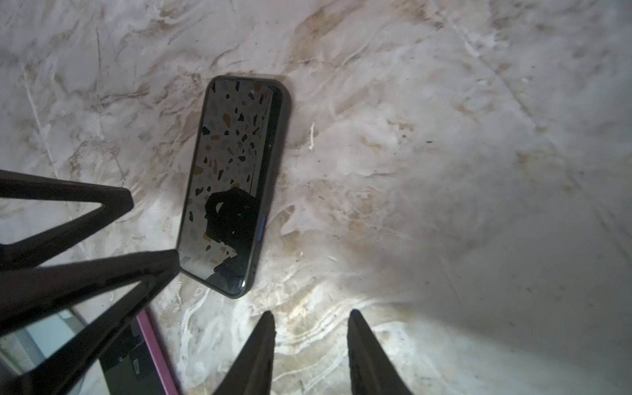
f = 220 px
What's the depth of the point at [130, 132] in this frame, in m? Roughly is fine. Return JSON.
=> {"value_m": 0.22}
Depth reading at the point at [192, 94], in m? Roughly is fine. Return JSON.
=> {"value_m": 0.20}
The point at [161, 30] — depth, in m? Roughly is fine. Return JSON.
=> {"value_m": 0.21}
